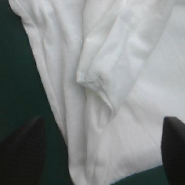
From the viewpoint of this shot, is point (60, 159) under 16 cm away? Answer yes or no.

no

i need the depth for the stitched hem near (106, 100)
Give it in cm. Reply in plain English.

From the viewpoint of this photo, the stitched hem near (106, 100) is 20.4 cm away.

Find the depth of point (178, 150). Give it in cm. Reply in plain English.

From the lens, point (178, 150) is about 9.9 cm away.

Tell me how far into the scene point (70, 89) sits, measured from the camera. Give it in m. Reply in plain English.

From the viewpoint of this photo, point (70, 89) is 0.226 m away.

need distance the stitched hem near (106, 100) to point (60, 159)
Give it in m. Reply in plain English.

The 3D distance between the stitched hem near (106, 100) and point (60, 159) comes to 0.079 m.

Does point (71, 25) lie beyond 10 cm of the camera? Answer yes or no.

yes

